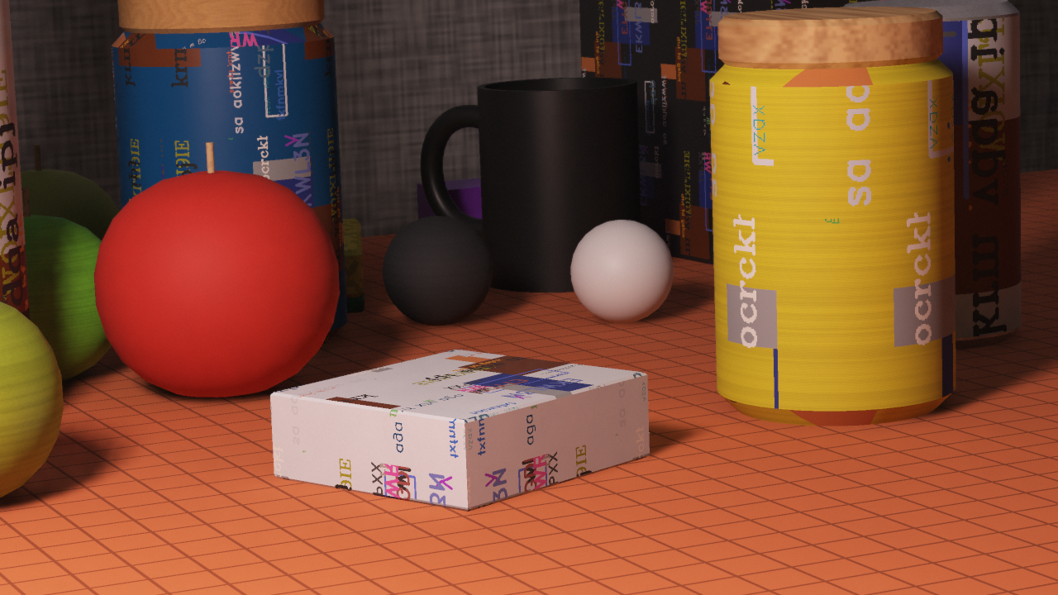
Out of the box @ x=460, y=427 and the mug @ x=542, y=171, the one further from the camera is the mug.
The ball @ x=621, y=271 sits 100.0cm from the camera.
Between the ball @ x=621, y=271 and the mug @ x=542, y=171, the distance is 10.7cm.
Judging by eye, the jar @ x=833, y=215 is 80.5cm from the camera.
